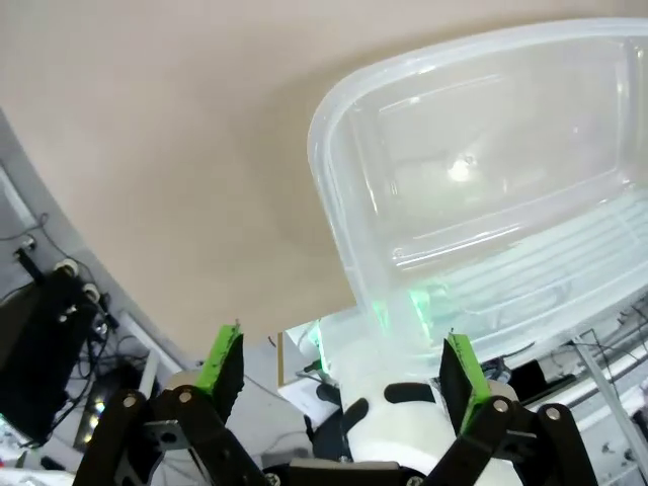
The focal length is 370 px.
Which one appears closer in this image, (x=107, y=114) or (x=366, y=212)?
(x=107, y=114)

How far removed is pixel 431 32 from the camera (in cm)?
22.7

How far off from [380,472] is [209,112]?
8.70 inches

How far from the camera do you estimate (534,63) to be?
25.5 centimetres

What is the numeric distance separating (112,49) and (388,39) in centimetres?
18.5

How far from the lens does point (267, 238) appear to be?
0.277 meters

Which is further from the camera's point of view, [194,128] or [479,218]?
[479,218]

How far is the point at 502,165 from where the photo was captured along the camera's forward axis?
0.297m

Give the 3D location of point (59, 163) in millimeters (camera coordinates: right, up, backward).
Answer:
(-178, 61, -207)

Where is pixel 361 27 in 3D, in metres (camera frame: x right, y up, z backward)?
(0.031, 0.151, -0.216)

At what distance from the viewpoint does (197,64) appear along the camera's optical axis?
0.670 feet

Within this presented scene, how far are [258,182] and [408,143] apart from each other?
0.117 meters

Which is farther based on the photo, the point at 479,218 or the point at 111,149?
the point at 479,218

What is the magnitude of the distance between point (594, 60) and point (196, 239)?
0.425 metres

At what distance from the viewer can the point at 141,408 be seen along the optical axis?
0.296 ft

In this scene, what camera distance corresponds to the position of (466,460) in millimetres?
73

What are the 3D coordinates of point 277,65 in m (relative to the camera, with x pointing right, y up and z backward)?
(-0.025, 0.121, -0.217)

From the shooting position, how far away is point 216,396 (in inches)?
4.15

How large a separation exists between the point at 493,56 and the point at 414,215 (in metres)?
0.152

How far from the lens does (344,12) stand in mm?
209

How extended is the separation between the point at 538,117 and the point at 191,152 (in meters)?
0.300
